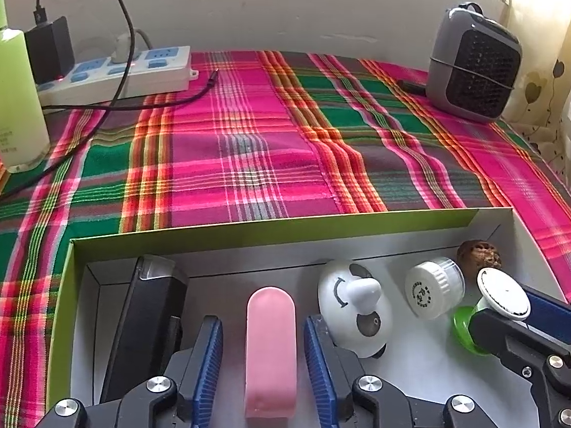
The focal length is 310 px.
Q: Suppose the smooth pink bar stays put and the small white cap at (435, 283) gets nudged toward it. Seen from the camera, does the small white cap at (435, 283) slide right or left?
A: Left
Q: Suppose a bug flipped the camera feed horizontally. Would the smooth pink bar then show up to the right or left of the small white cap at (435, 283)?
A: Right
